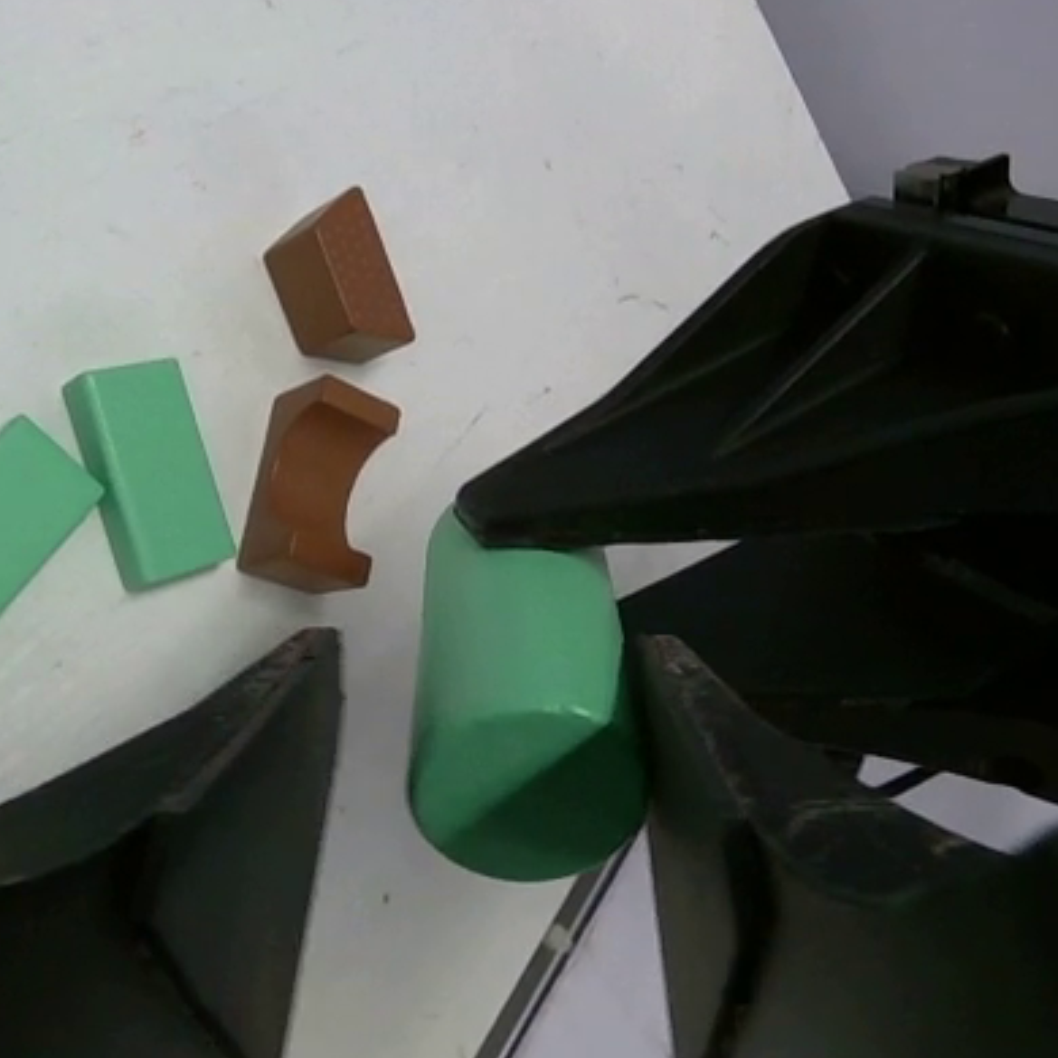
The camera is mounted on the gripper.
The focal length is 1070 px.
From the camera's view, is it untrue that the small brown block seen at [329, 267] is not to the left of the green bar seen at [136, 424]?
Answer: no
If you faced the camera, which of your ears, right or left, would be nearer to the small brown block seen at [329, 267]?
Answer: right
